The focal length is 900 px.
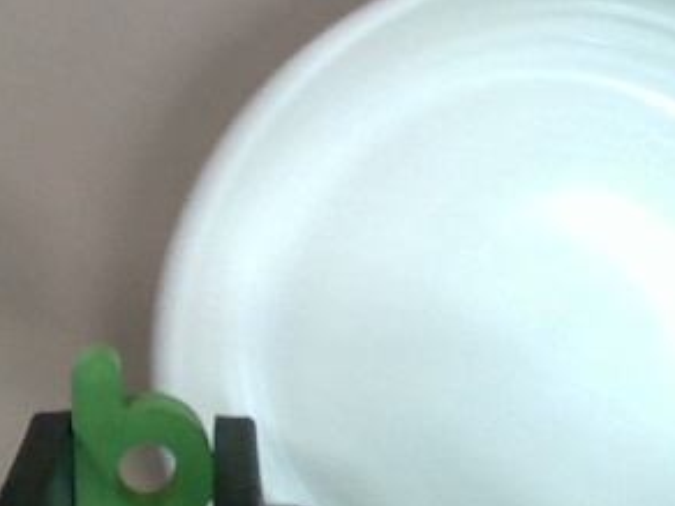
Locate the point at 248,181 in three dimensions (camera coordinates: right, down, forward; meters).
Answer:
(-0.022, -0.018, 0.218)

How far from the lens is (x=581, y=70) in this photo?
0.23 m

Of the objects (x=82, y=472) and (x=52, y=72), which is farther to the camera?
(x=52, y=72)

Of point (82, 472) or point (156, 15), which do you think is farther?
point (156, 15)

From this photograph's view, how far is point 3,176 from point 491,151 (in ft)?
0.42

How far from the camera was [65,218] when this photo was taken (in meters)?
0.23

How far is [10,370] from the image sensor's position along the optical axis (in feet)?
0.78

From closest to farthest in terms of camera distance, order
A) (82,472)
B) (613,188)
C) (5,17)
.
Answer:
(82,472) < (5,17) < (613,188)

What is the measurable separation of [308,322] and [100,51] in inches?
3.50

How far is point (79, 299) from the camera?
236mm

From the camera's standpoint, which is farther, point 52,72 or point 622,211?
point 622,211

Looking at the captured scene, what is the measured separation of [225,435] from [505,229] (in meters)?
0.11

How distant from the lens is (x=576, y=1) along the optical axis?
220 millimetres

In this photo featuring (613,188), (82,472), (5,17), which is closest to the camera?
(82,472)

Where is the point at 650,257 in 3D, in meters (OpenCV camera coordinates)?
(0.080, 0.000, 0.248)

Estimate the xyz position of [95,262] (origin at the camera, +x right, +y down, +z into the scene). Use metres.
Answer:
(-0.064, 0.003, 0.234)

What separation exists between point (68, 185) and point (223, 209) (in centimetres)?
4.5

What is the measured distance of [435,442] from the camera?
251mm

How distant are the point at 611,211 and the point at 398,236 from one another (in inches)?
2.18

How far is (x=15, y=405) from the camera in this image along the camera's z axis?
0.789 feet

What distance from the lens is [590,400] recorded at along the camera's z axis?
0.25 meters

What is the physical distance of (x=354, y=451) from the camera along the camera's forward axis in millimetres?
248

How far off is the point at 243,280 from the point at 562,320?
0.278 ft
